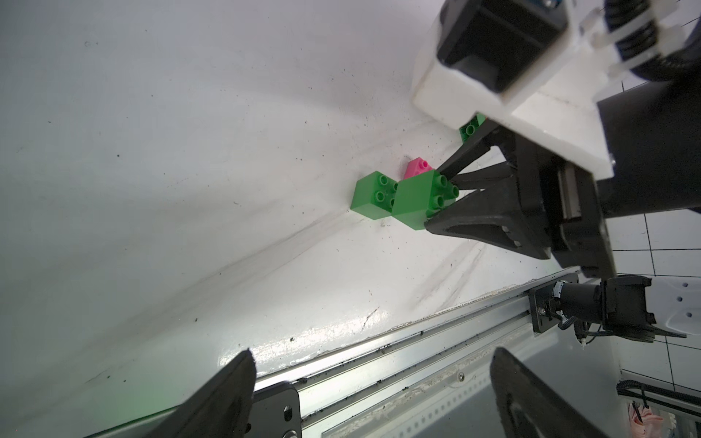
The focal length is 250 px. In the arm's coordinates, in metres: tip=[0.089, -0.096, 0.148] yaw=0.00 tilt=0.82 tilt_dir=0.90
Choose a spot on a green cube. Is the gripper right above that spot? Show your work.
Green cube: pixel (427, 192)
Going straight down, the gripper lands at: (272, 304)
Gap right in the picture ~ 0.082 m
Gap up in the picture ~ 0.080 m
Picture right, in the arm's axes = (cos(yaw), sin(yaw)) = (cos(0.00), sin(0.00)) = (1.000, 0.000)
Picture up, in the arm's axes = (-sin(yaw), cos(yaw)) = (0.000, 1.000)
Move = gap right * picture right + gap up * picture up = 0.082 * (1.000, 0.000) + 0.080 * (0.000, 1.000) = (0.082, 0.080) m
Goal = tip + move = (0.089, -0.096) + (0.082, 0.080) = (0.171, -0.016) m
Length of the move = sqrt(0.082**2 + 0.080**2) = 0.115 m
Lined up (within 0.02 m)? 0.115 >= 0.02, so no
